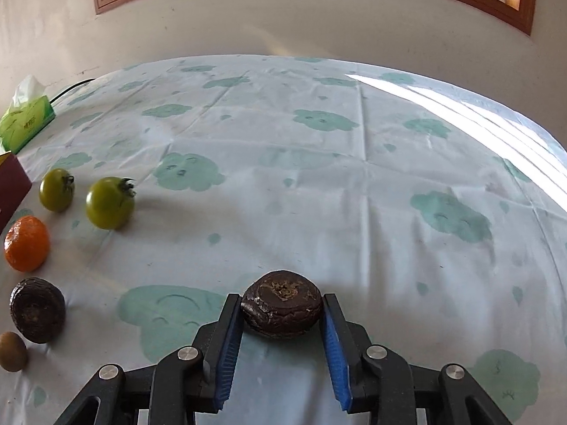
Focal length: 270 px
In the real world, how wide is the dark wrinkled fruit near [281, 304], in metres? 0.031 metres.
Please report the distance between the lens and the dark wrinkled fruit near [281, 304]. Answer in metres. 0.107 metres.
